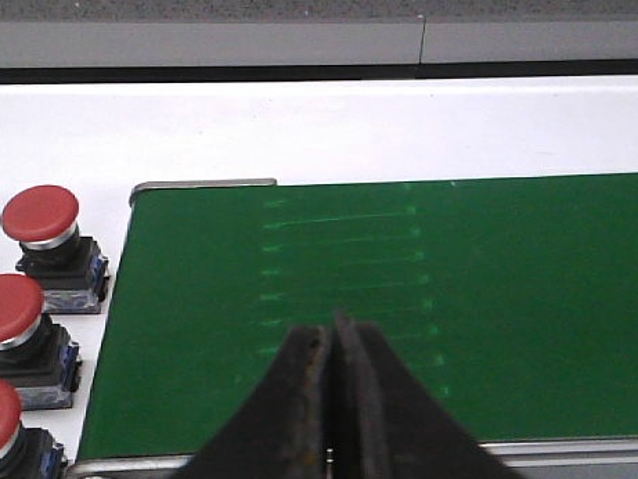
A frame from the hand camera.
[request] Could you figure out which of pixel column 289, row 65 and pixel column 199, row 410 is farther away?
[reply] Pixel column 289, row 65
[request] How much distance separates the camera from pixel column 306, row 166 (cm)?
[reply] ~47.7 centimeters
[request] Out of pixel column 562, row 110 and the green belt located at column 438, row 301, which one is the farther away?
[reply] Pixel column 562, row 110
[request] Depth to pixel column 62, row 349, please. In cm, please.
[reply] ~35.1 centimeters
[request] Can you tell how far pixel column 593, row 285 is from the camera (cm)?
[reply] ~31.9 centimeters
